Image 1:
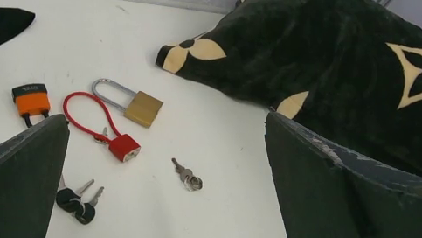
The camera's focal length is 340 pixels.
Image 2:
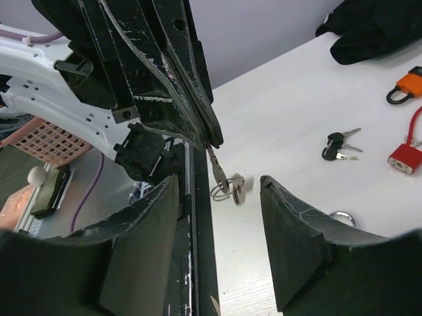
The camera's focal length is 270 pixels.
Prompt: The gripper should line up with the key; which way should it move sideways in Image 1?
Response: left

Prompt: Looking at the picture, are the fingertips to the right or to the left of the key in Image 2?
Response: left

